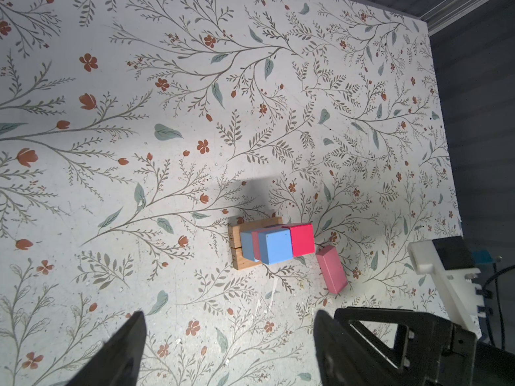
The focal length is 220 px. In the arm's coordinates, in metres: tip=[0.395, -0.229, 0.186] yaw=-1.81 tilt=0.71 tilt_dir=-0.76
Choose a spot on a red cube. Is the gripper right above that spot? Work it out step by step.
Red cube: at (302, 236)
Spot straight below the gripper: (167, 265)
Gap right in the image ≈ 0.128 m
Gap up in the image ≈ 0.031 m
Image right, in the arm's axes = (cos(yaw), sin(yaw)) = (cos(-1.81), sin(-1.81)) = (-0.237, -0.972)
Image up, in the arm's axes = (-sin(yaw), cos(yaw)) = (0.972, -0.237)
Move = gap right · image right + gap up · image up = 0.128 · (-0.237, -0.972) + 0.031 · (0.972, -0.237) = (0.000, -0.132) m
Goal = tip + move = (0.395, -0.229) + (0.000, -0.132) = (0.395, -0.361) m
Length of the move = √(0.000² + (-0.132)²) = 0.132 m
Lined up (within 0.02 m)? 0.132 ≥ 0.02, so no
